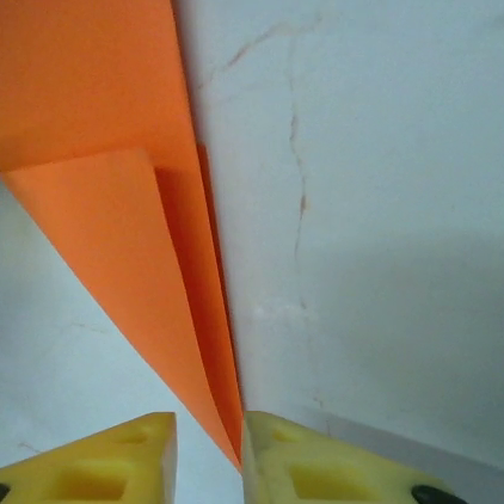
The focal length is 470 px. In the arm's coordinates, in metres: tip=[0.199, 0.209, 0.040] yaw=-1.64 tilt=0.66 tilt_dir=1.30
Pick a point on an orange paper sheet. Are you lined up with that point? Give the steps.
Orange paper sheet: at (77, 73)
Where the gripper would land if it went straight down: (283, 370)
Error right in the picture ≈ -0.068 m
Error up in the picture ≈ 0.070 m
Picture right, in the arm's axes = (cos(yaw), sin(yaw)) = (cos(-1.64), sin(-1.64)) = (-0.069, -0.998)
Picture up, in the arm's axes = (-sin(yaw), cos(yaw)) = (0.998, -0.069)
Move = error right · picture right + error up · picture up = -0.068 · (-0.069, -0.998) + 0.070 · (0.998, -0.069) = (0.075, 0.063) m
Target = tip + move = (0.199, 0.209) + (0.075, 0.063) = (0.274, 0.272) m
Distance to move = √(0.075² + 0.063²) = 0.098 m
Lined up (within 0.02 m)? 0.098 ≥ 0.02, so no
